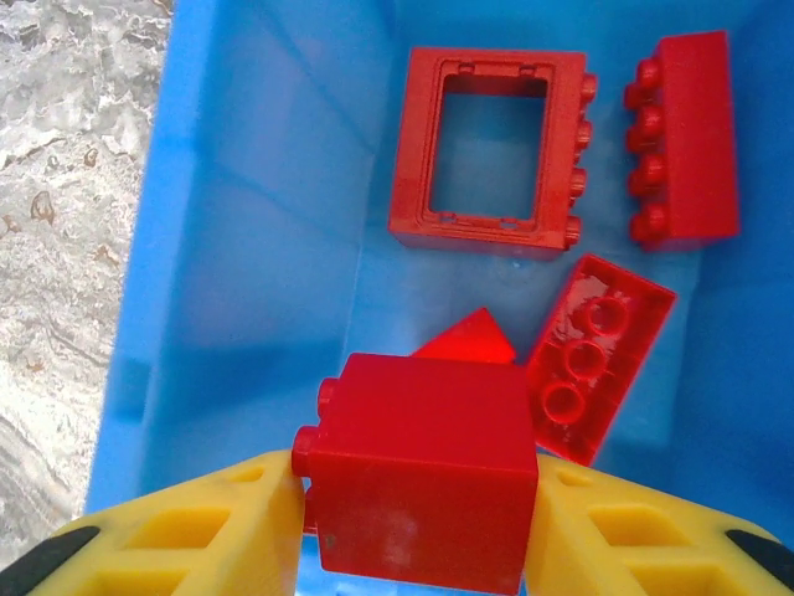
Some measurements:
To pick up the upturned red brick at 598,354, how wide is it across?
3.2 cm
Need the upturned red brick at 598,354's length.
6.3 cm
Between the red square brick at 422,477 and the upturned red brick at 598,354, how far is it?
10.0 cm
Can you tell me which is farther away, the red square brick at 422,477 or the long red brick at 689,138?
the long red brick
